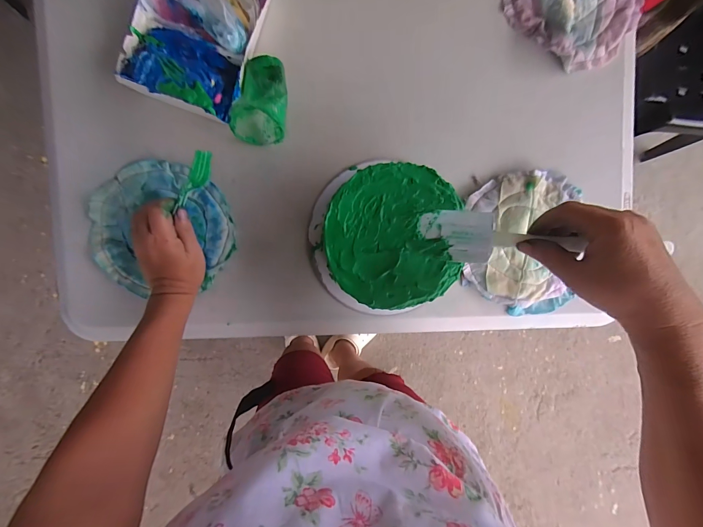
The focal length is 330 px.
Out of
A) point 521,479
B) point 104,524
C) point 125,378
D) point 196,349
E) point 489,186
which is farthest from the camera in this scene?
point 521,479

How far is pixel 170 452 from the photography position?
1.079 meters

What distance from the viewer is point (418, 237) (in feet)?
1.023

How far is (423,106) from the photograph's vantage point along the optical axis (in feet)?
1.391

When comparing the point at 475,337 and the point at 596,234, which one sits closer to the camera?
the point at 596,234

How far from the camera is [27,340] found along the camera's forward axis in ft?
3.438

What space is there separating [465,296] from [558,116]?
258mm

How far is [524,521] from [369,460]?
1.390m

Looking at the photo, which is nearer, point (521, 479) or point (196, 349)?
point (196, 349)

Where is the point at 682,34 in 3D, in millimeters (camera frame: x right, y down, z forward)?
(756, -522, 775)

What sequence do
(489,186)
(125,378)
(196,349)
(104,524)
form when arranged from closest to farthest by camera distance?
1. (104,524)
2. (125,378)
3. (489,186)
4. (196,349)

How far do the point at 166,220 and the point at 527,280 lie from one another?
0.430 metres

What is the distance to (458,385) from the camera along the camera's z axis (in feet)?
3.859

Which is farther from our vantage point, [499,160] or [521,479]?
[521,479]

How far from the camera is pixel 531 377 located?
1.184m

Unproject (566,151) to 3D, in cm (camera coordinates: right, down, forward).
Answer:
(27.7, -14.3, 43.2)

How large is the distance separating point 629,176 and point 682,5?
50.8cm

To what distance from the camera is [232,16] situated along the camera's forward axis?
14.51 inches

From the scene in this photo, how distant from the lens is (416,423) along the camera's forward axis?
318mm

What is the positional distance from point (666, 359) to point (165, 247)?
0.444 meters

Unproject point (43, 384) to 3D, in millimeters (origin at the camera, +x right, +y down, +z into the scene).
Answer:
(-1069, 422, 1115)

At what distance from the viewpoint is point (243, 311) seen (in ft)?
1.392

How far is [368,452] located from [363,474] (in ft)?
0.049
